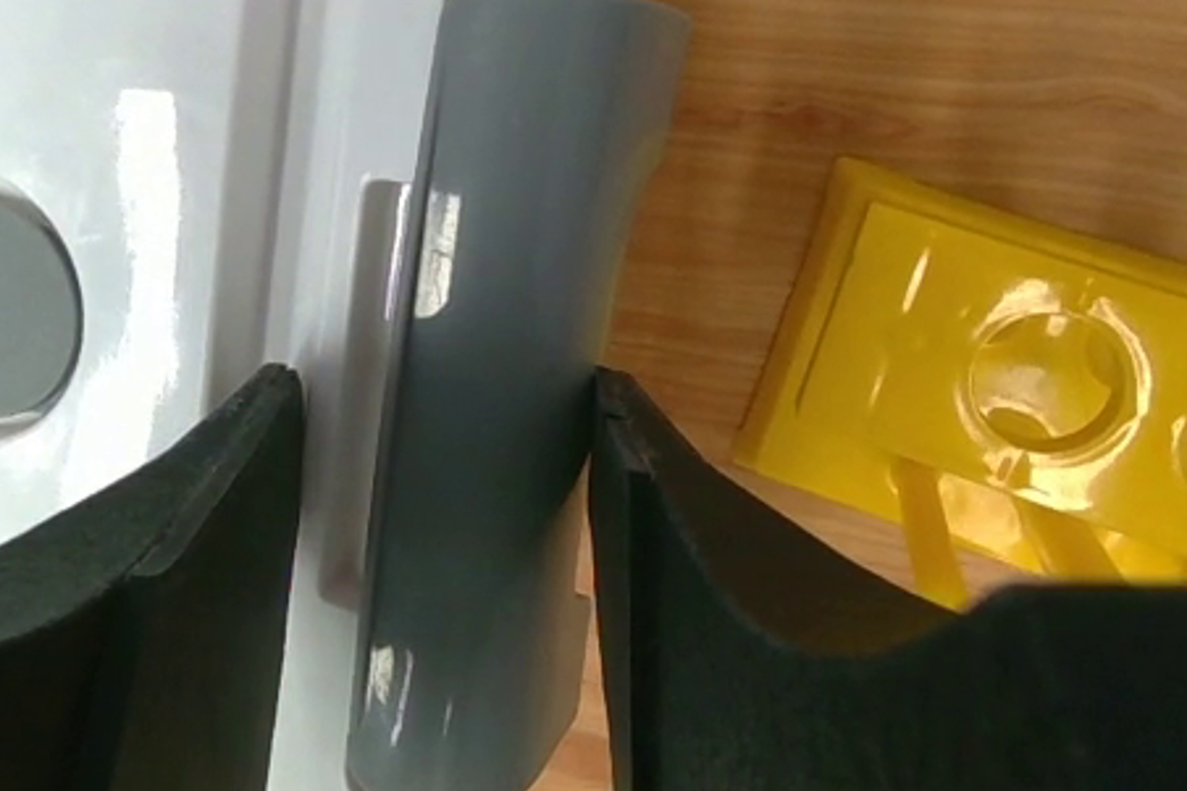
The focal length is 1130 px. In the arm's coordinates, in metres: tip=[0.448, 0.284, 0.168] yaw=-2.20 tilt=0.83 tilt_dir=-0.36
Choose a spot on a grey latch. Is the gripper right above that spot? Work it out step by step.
Grey latch: pixel (555, 51)
Spot straight below the gripper: (448, 396)
Gap right in the picture ≈ 0.018 m
Gap up in the picture ≈ 0.043 m
Picture right, in the arm's axes = (cos(yaw), sin(yaw)) = (cos(-2.20), sin(-2.20)) = (-0.589, -0.808)
Picture up, in the arm's axes = (-sin(yaw), cos(yaw)) = (0.808, -0.589)
Move = gap right × picture right + gap up × picture up = 0.018 × (-0.589, -0.808) + 0.043 × (0.808, -0.589) = (0.024, -0.040) m
New position = tip + move = (0.448, 0.284) + (0.024, -0.040) = (0.472, 0.244) m
Length of the move = √(0.024² + (-0.040)²) = 0.047 m
Lined up (within 0.02 m)? 0.047 ≥ 0.02, so no
